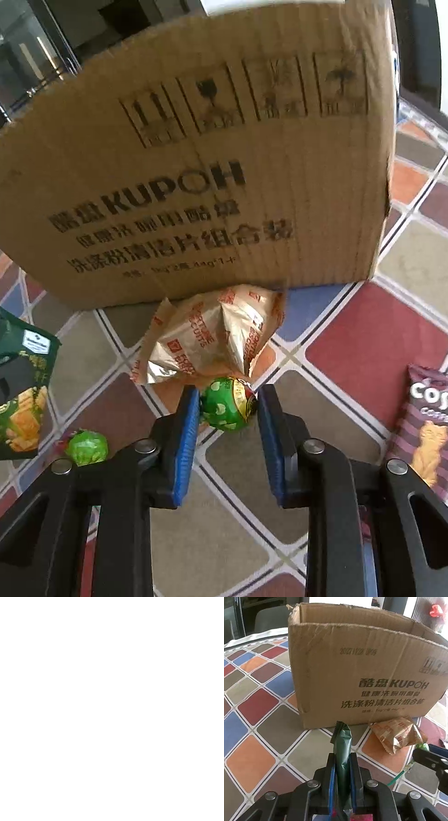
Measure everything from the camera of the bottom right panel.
camera range to the cardboard box at (366, 670) (mm) = 130
farther from lens, the dark green snack packet at (342, 762) or the tablecloth at (237, 731) = tablecloth
the spot at (337, 801) camera distance (mm) = 87
distance camera to the spot at (306, 772) (mm) = 163
the spot at (257, 658) camera distance (mm) = 343
3D dist the dark green snack packet at (342, 762) to the tablecloth at (237, 731) (mm) = 194
the spot at (378, 703) depth estimate (mm) = 175
